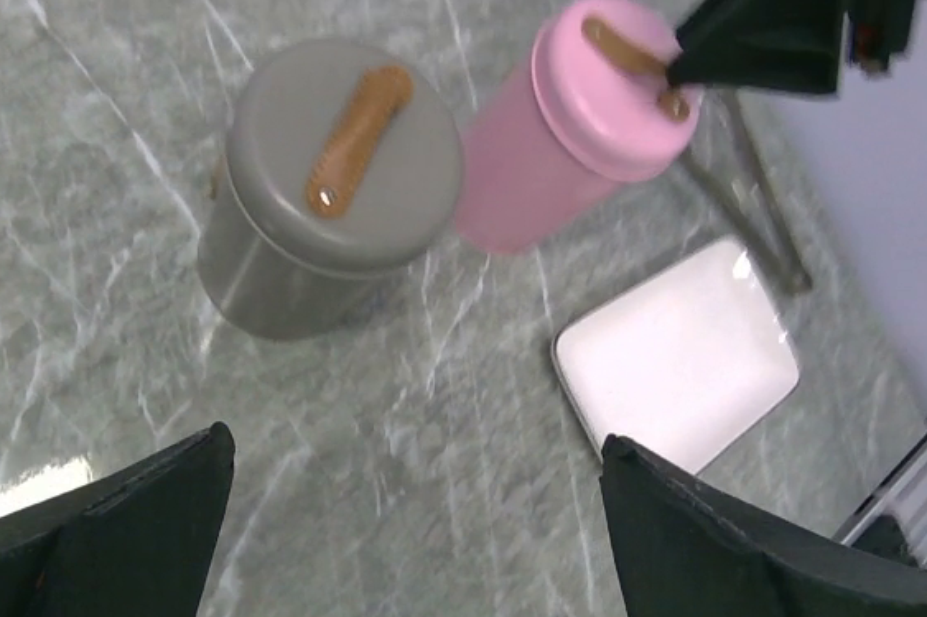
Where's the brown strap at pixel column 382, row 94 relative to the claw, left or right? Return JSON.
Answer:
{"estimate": "left"}
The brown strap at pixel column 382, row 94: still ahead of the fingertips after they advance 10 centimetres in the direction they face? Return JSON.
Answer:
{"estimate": true}
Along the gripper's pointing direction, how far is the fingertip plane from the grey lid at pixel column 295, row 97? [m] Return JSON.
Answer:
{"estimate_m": 0.179}
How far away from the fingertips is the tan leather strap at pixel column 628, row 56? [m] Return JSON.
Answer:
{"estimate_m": 0.312}
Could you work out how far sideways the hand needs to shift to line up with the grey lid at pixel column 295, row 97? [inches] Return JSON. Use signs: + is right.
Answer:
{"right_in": -2.3}
